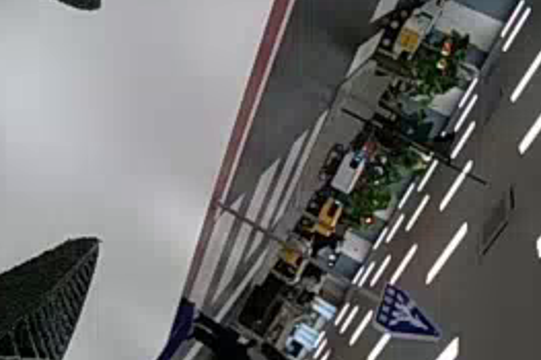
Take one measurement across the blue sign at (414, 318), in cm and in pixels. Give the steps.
Real span ≈ 44.4 cm
Opposite edges: (379, 305), (438, 328)
Apparent span = sqrt((438 - 379)^2 + (328 - 305)^2) = 63 px
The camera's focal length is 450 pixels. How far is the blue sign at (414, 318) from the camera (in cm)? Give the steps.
Depth = focal length * real span / apparent span = 450 * 44.4 / 63 = 317.1 cm
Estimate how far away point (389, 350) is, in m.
6.272
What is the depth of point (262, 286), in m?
7.537
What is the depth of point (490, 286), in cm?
449.9
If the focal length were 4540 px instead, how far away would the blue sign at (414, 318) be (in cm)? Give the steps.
Depth = focal length * real span / apparent span = 4540 * 44.4 / 63 = 3199.6 cm
